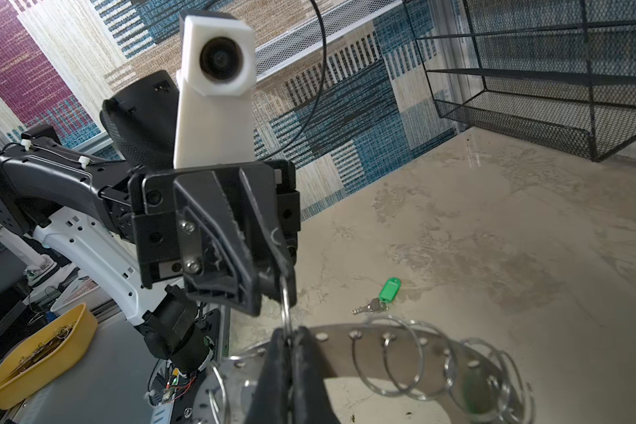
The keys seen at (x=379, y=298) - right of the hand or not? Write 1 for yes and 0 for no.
1
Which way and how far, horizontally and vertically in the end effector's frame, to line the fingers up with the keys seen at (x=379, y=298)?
14.6 centimeters right / 26.9 centimeters down.
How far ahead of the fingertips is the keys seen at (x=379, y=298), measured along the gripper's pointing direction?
26.1 centimeters forward.
